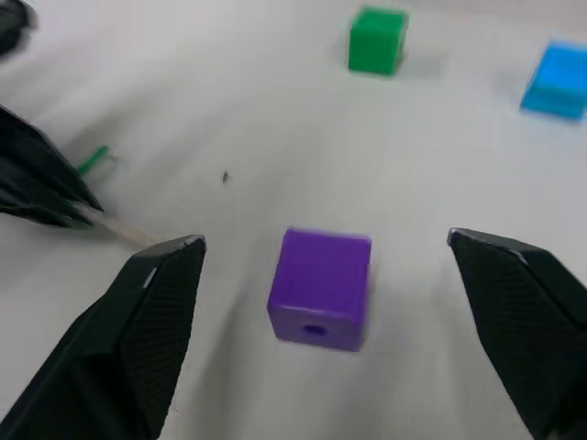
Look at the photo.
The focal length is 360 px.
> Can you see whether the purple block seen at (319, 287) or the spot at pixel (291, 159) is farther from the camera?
spot at pixel (291, 159)
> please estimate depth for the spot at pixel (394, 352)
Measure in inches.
4.5
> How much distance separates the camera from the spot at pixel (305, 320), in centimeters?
10.5
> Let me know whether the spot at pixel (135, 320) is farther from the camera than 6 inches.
No.
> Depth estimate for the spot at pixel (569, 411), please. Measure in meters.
0.062
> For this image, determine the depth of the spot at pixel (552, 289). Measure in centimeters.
6.4
